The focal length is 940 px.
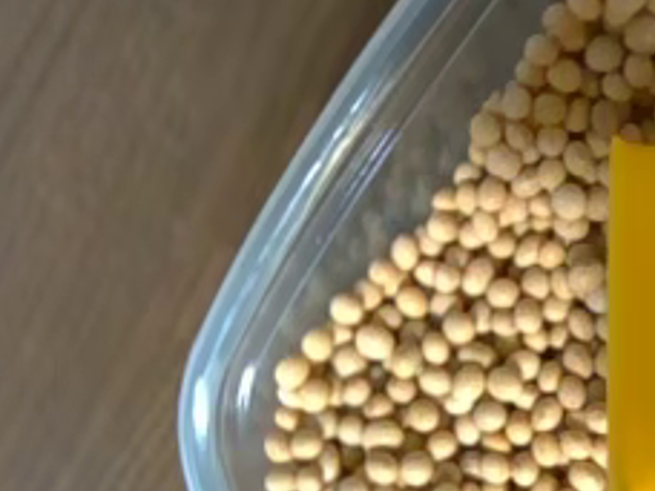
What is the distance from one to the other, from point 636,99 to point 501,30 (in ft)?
0.09

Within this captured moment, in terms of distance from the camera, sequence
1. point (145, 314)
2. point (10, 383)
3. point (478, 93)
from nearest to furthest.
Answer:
point (478, 93), point (145, 314), point (10, 383)

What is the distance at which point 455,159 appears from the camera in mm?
181

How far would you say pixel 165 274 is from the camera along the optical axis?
11.27 inches

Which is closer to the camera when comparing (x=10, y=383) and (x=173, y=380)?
(x=173, y=380)

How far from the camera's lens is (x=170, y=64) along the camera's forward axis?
0.28 metres

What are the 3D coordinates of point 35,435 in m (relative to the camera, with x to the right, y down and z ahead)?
(-0.090, 0.061, 0.321)

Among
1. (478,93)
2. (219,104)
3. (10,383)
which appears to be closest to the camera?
(478,93)

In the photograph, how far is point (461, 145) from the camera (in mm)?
179

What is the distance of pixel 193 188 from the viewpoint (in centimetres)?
27.8

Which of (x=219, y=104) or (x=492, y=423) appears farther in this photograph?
(x=219, y=104)

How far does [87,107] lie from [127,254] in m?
0.04

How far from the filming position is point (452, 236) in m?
0.19

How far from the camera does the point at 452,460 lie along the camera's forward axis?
0.18m

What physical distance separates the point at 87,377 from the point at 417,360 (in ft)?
0.49

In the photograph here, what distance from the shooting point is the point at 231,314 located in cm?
18.1

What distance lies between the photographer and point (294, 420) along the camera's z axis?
19.4 cm

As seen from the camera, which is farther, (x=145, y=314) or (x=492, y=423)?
(x=145, y=314)

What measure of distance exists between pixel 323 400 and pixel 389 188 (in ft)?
0.15

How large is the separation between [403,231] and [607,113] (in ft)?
0.16

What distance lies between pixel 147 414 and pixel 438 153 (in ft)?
0.51

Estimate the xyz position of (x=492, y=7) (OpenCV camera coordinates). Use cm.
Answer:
(2.8, -4.0, 15.8)

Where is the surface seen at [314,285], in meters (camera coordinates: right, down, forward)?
(-0.002, 0.008, 0.186)
